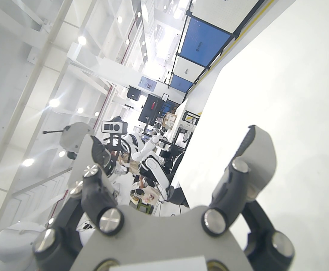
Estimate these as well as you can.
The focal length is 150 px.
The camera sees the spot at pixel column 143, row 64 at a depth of 6.02m.
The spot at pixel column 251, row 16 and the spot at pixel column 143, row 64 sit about 4.82m from each other.
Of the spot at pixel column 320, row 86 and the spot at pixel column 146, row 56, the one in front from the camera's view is the spot at pixel column 320, row 86.
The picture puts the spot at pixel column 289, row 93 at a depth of 0.22m.
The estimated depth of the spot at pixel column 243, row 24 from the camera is 2.16m.
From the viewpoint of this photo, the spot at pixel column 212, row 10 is 2.13m away.
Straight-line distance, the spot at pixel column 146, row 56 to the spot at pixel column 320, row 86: 6.78m.
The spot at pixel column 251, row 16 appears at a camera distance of 2.01m.
